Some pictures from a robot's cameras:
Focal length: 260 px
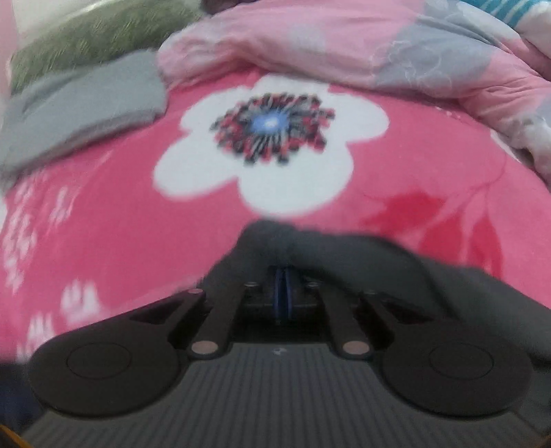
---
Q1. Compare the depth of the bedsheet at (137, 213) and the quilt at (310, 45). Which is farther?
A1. the quilt

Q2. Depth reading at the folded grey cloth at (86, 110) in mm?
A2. 259 mm

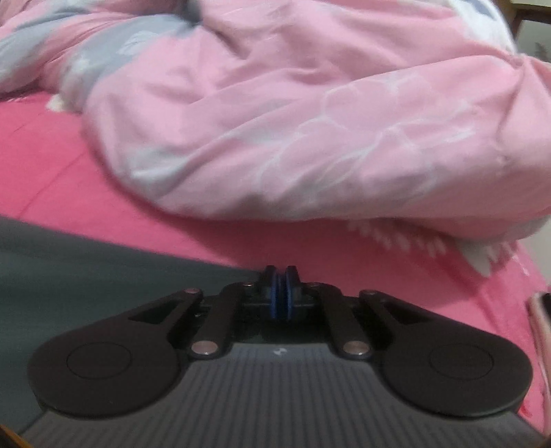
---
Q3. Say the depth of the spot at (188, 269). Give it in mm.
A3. 133 mm

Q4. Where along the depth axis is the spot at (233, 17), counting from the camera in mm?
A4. 207 mm

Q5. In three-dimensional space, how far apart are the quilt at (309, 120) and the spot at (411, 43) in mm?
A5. 117 mm

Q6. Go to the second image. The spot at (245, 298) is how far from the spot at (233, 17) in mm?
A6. 265 mm

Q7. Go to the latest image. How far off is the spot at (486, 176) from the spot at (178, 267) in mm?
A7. 171 mm

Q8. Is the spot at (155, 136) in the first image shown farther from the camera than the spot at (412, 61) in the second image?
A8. yes

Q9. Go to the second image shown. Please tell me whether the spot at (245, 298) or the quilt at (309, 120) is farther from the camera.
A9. the quilt at (309, 120)

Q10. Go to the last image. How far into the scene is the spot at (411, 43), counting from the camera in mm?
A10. 144 mm

